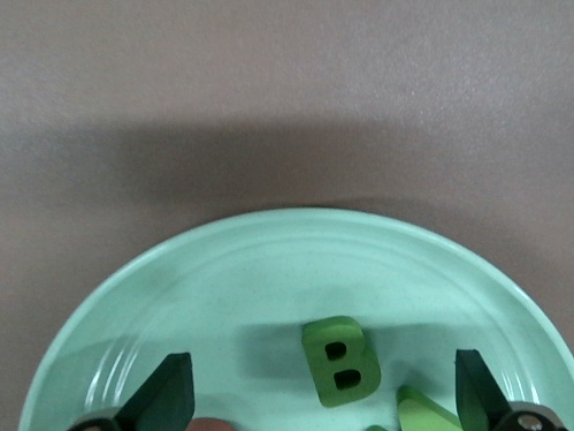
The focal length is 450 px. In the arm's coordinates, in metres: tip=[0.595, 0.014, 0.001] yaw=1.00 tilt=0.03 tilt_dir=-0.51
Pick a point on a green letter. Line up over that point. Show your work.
Green letter: at (344, 367)
Going straight down, the gripper lands at: (324, 358)
Offset right in the image ≈ 0.007 m
Offset up in the image ≈ 0.000 m
Image right, in the arm's axes = (cos(yaw), sin(yaw)) = (cos(1.00), sin(1.00)) = (0.540, 0.841)
Image up, in the arm's axes = (-sin(yaw), cos(yaw)) = (-0.841, 0.540)
Move = offset right · image right + offset up · image up = 0.007 · (0.540, 0.841) + 0.000 · (-0.841, 0.540) = (0.004, 0.006) m
Goal = tip + move = (0.595, 0.014) + (0.004, 0.006) = (0.599, 0.020) m
Length of the move = √(0.004² + 0.006²) = 0.007 m
Lined up before the move (within 0.02 m)? 0.007 < 0.02, so yes
